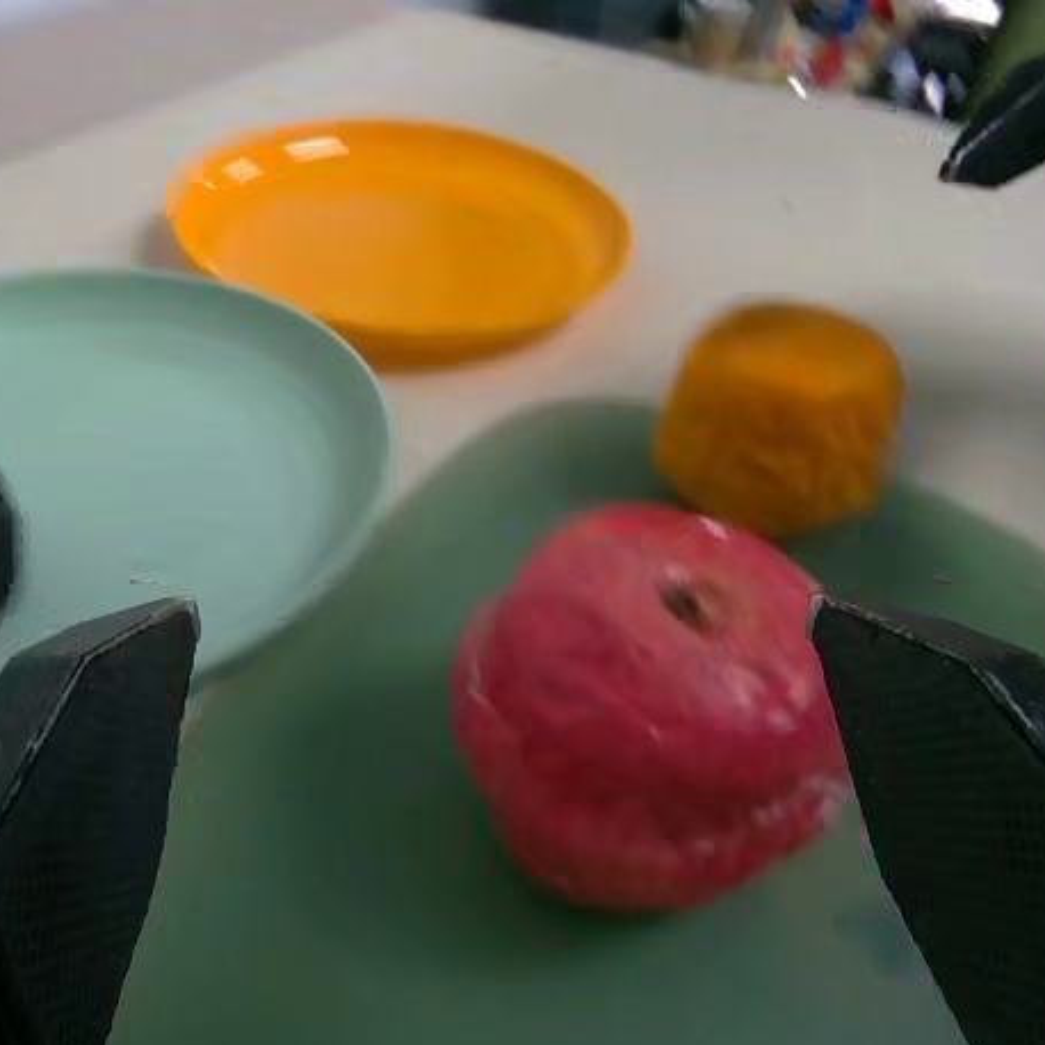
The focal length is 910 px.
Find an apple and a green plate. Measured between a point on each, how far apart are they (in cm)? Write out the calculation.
Apple: pixel (646, 728), depth ≈ 14.6 cm
Green plate: pixel (185, 439), depth ≈ 28.9 cm
Difference in the image plane ≈ 12.9 cm
Depth difference = 28.9 - 14.6 = 14.3 cm
Distance = √(difference in the image plane² + depth difference²) = √(12.9² + 14.3²) = 19.3 cm
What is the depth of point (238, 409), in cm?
30.0
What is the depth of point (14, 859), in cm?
6.2
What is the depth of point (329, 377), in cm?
29.8
